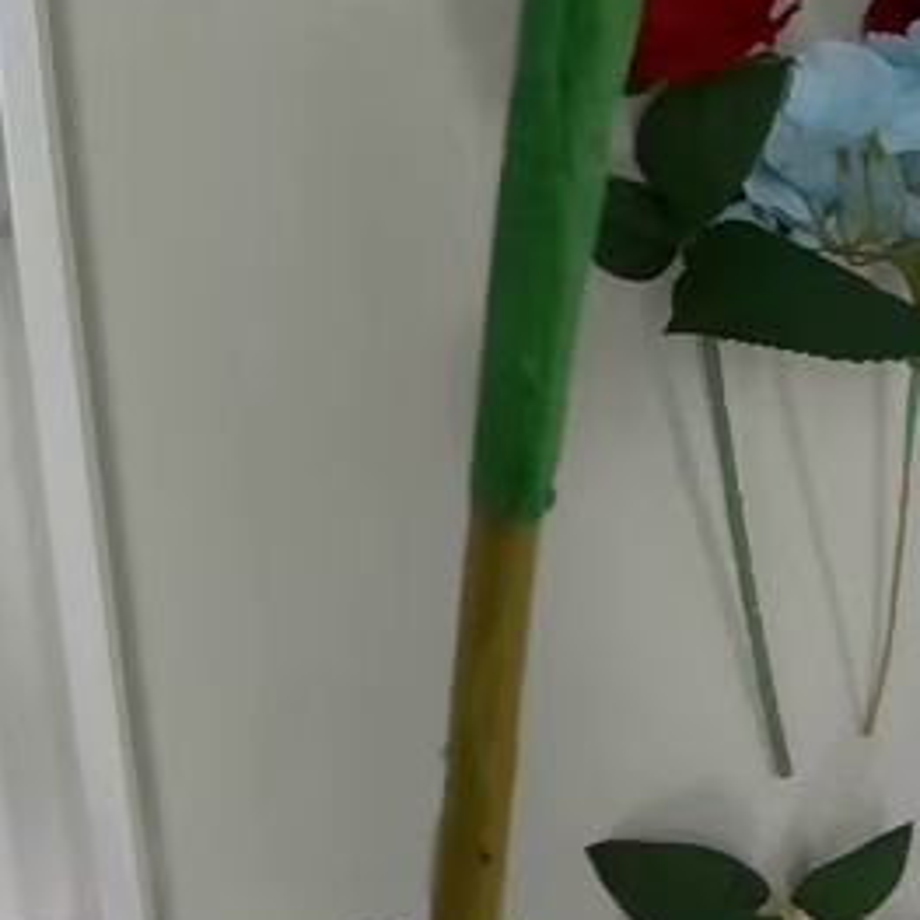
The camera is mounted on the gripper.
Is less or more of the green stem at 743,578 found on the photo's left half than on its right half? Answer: less
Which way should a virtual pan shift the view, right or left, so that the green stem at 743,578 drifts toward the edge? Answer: left
